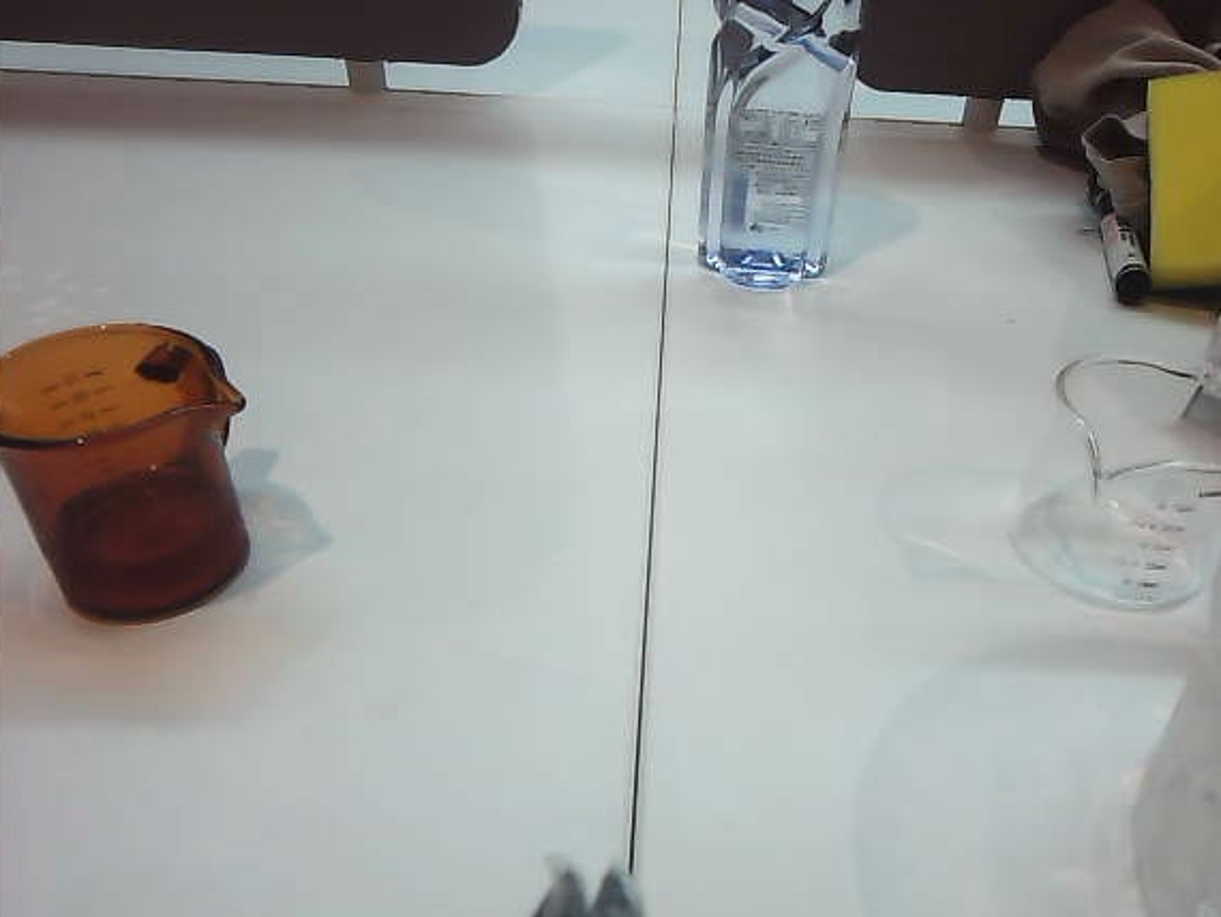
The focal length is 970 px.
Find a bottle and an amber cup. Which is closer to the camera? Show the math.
Bottle: pixel (785, 65), depth ≈ 38.9 cm
Amber cup: pixel (99, 498), depth ≈ 24.3 cm
Depths: 24.3 < 38.9
Closer: amber cup
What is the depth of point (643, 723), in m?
0.248
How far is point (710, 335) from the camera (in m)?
0.409
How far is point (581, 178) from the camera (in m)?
0.539
